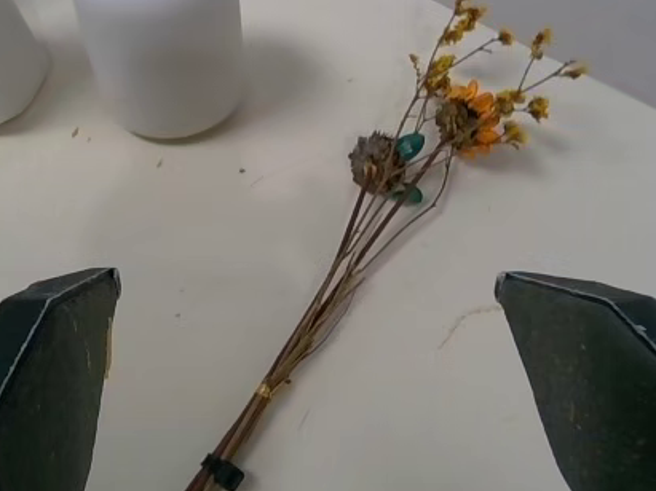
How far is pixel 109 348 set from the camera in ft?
0.33

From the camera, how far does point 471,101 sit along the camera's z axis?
29.4 centimetres

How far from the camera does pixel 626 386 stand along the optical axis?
7.8cm

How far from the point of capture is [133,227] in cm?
27.8

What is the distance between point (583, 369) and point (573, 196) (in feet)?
0.78

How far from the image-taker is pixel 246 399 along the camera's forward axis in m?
0.24

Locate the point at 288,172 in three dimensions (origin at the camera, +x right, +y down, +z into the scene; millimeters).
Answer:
(-19, -35, 302)

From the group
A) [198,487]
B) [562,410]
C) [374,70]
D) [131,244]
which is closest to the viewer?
[562,410]

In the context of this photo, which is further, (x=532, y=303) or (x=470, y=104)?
(x=470, y=104)

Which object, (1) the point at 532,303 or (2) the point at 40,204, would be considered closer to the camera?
(1) the point at 532,303

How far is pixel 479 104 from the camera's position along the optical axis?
0.957 ft

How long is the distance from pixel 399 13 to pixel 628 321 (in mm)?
328

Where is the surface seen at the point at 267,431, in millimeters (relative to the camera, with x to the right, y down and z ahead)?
(-23, 68, 233)

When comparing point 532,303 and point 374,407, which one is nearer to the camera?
point 532,303

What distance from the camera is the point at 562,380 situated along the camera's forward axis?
0.09 meters

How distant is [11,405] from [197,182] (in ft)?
0.79

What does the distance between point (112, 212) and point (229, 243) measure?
0.187 feet

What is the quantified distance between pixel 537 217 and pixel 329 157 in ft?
0.33

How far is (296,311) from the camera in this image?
261 mm

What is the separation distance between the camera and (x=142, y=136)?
12.09 inches

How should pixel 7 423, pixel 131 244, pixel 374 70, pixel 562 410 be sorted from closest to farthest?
pixel 7 423 < pixel 562 410 < pixel 131 244 < pixel 374 70

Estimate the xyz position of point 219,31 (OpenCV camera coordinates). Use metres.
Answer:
(-0.048, -0.094, 0.270)

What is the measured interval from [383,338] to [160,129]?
0.14 m
